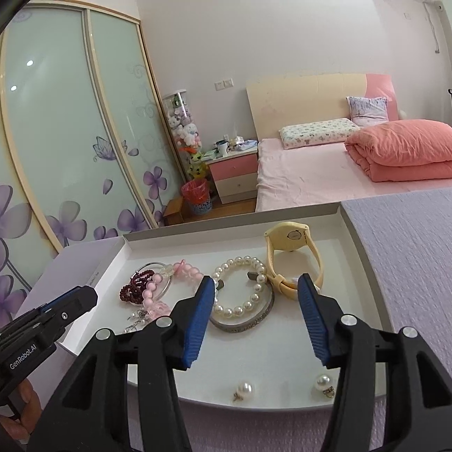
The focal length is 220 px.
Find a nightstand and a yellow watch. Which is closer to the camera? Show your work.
Nightstand: pixel (234, 171), depth ≈ 184.8 cm
Yellow watch: pixel (288, 236), depth ≈ 21.6 cm
Comparison: 21.6 < 184.8
Closer: yellow watch
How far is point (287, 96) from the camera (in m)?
1.70
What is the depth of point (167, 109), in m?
1.72
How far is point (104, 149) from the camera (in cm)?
110.5
